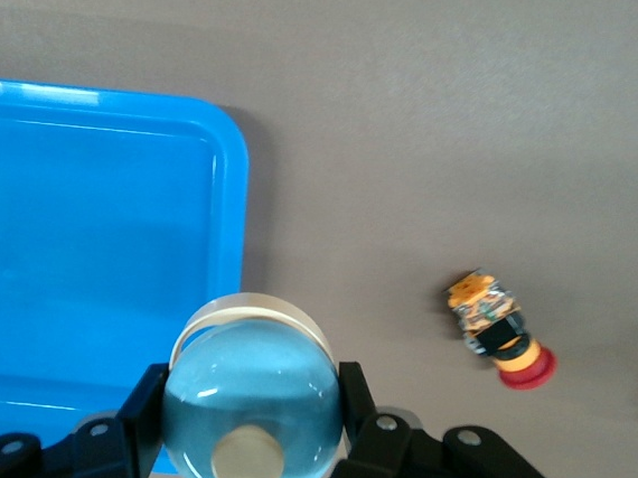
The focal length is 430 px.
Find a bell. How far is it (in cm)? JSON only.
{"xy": [250, 400], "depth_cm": 12.0}
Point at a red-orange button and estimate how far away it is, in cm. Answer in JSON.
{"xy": [498, 328], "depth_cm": 27.4}
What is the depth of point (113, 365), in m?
0.318
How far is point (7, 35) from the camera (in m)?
0.262
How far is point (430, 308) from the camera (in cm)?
30.3
